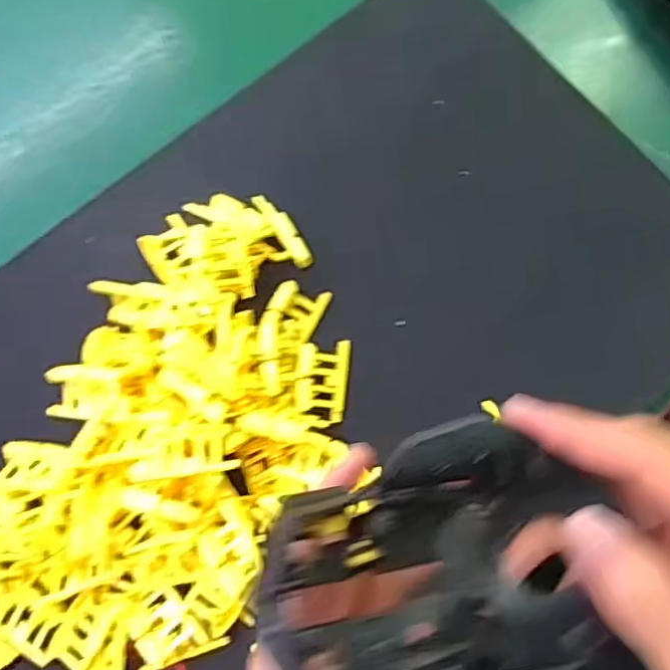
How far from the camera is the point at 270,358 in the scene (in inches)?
12.59

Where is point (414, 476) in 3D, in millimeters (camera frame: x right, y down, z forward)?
(26, 44, 185)

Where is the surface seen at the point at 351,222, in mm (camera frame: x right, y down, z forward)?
(15, -85, 459)

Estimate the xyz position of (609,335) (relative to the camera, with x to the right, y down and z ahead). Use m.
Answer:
(0.193, 0.000, 0.400)

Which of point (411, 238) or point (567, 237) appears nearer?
point (567, 237)

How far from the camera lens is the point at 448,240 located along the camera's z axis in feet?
1.478

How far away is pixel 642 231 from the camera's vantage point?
14.60 inches

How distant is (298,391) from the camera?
32.1cm

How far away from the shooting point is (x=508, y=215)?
16.84 inches

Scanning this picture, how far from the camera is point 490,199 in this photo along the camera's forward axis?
431 millimetres

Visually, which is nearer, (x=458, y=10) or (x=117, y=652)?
(x=117, y=652)

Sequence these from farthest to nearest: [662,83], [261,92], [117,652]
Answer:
[261,92]
[662,83]
[117,652]

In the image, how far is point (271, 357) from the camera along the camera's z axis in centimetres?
32.0

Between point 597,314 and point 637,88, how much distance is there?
0.150m

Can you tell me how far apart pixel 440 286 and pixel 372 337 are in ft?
0.216

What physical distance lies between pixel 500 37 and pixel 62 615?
0.421 m

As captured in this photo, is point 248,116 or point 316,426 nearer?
point 316,426

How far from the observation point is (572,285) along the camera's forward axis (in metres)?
0.414

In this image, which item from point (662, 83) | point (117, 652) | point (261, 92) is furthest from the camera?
point (261, 92)

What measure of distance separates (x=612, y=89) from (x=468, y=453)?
308 mm

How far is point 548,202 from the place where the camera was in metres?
0.410

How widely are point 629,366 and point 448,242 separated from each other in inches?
6.26

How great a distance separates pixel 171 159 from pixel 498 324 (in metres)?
0.256
